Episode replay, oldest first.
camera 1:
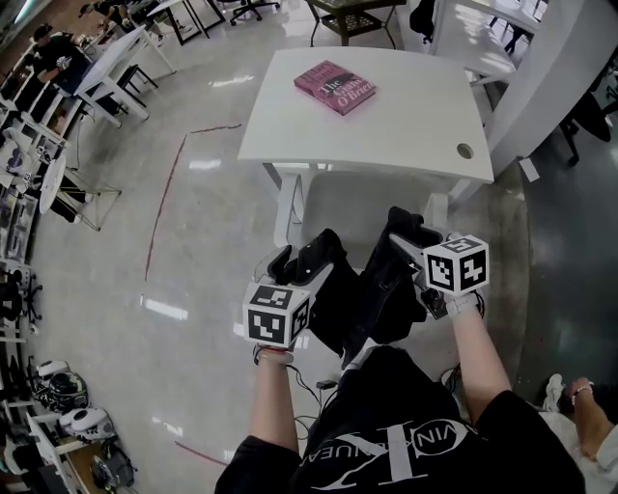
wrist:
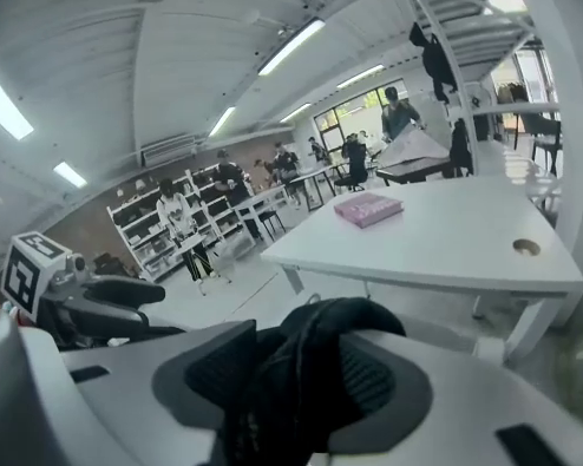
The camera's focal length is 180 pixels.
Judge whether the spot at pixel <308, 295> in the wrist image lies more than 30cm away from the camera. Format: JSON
{"result": true}
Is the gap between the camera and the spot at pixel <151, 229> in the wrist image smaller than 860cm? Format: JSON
{"result": true}
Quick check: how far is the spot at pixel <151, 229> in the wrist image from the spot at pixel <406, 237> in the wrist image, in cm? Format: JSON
{"result_cm": 466.2}
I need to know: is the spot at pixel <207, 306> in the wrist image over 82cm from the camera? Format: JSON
{"result": true}
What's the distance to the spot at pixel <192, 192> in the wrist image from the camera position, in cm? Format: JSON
{"result_cm": 405.7}
